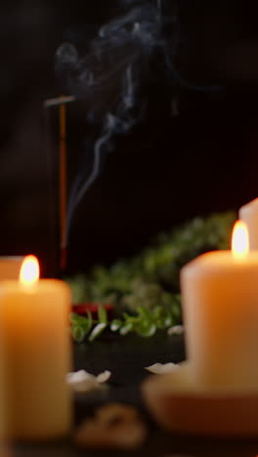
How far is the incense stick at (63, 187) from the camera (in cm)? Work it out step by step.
Edge pixels: (63, 103), (63, 269)
True size ≈ 30.7 cm
Size in the image = 269 − 103 = 166 px
Focal length ≈ 1430 px
Distance from the camera = focal length × true size ÷ size in the image = 1430 × 30.7 ÷ 166 = 264.5 cm
